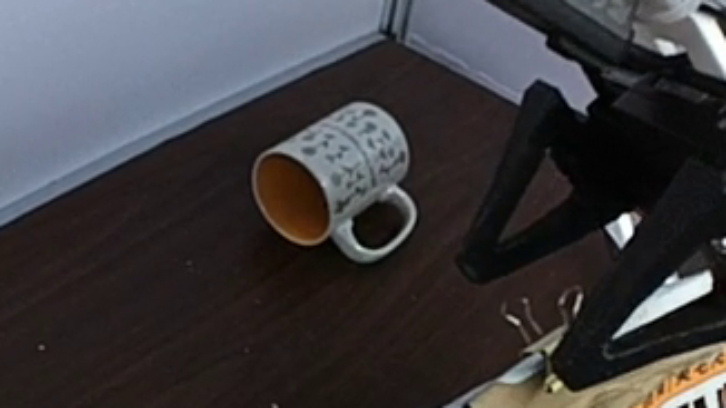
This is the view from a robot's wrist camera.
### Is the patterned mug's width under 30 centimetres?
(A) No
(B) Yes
(B)

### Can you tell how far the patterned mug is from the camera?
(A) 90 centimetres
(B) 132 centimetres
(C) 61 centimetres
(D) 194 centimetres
(C)

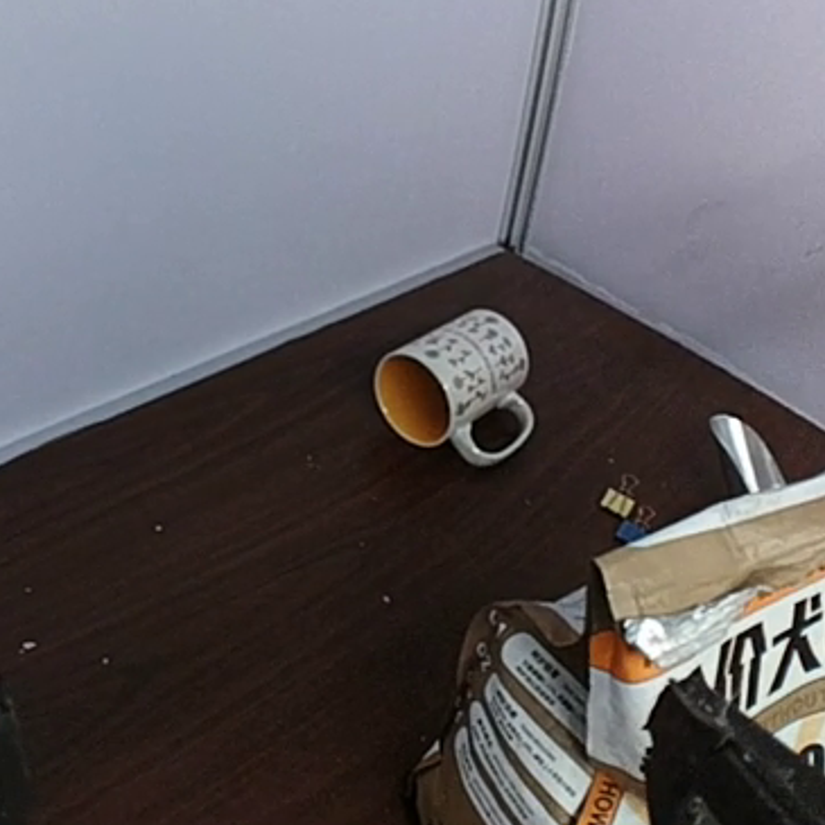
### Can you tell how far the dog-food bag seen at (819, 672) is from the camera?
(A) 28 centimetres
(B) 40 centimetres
(A)

